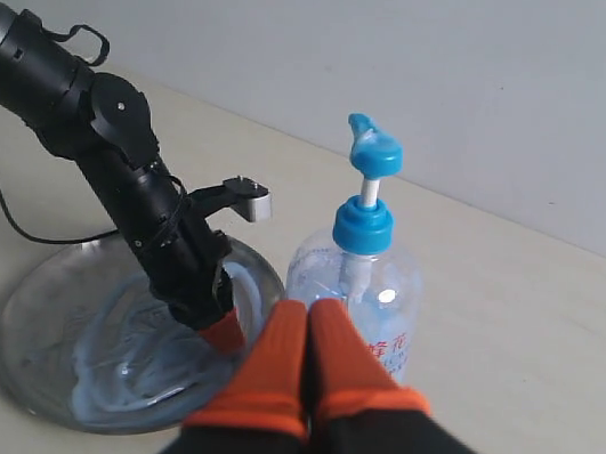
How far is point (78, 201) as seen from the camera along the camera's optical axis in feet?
2.250

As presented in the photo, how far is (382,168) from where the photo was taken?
0.304 meters

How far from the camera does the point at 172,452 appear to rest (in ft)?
0.228

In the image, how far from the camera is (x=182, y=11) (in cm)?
87.0

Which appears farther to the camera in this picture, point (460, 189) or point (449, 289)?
point (460, 189)

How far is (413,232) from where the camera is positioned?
68.9 centimetres

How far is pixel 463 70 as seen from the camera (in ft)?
2.172

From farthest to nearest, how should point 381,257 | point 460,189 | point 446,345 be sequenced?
point 460,189 → point 446,345 → point 381,257

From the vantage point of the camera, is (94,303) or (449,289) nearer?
(94,303)

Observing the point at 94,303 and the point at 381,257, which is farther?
the point at 94,303

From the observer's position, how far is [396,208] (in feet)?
2.395

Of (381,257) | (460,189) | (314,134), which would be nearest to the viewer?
(381,257)

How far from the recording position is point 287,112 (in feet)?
2.785

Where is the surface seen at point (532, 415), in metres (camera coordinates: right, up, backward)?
(0.193, -0.158, -0.491)

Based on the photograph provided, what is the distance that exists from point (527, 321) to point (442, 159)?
245 mm

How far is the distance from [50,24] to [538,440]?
1.075 m

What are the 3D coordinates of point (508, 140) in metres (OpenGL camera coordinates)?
(0.247, 0.104, -0.675)

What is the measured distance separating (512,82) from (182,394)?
1.579 feet

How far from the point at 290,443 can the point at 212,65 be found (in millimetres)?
878

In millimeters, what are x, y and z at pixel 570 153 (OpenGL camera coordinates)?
(304, 84, -641)

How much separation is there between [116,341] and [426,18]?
0.490 m

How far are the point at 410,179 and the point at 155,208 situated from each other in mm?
453

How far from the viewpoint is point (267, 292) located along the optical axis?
22.90 inches
